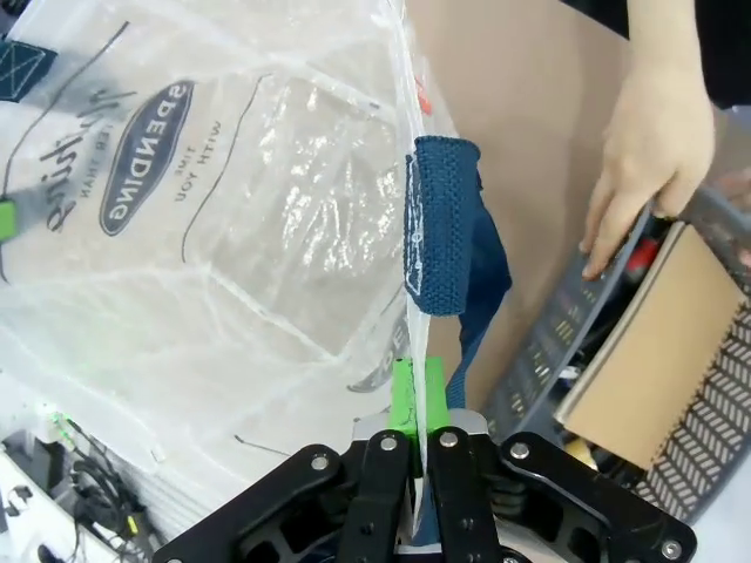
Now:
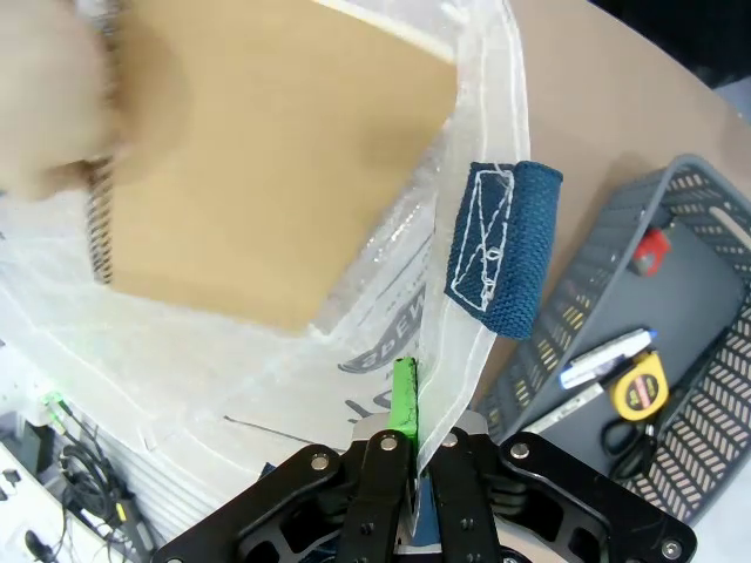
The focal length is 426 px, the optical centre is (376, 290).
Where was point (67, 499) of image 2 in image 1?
[78, 512]
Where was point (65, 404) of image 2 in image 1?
[73, 421]
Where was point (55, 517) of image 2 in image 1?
[68, 532]
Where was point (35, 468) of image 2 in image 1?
[46, 483]
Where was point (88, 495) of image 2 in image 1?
[99, 509]
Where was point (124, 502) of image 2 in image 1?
[136, 515]
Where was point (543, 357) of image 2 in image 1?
[537, 371]
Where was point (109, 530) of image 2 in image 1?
[121, 543]
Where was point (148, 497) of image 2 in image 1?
[159, 510]
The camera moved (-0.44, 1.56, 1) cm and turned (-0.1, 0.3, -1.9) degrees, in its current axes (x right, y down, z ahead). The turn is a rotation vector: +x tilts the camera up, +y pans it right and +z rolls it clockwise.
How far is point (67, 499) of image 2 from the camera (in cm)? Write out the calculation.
Same point in image 1: (78, 512)
Lens distortion: too large to triangulate
Estimated depth ≈ 71.2 cm
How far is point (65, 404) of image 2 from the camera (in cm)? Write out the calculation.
Same point in image 1: (73, 421)
Lens distortion: too large to triangulate
Estimated depth ≈ 63.0 cm
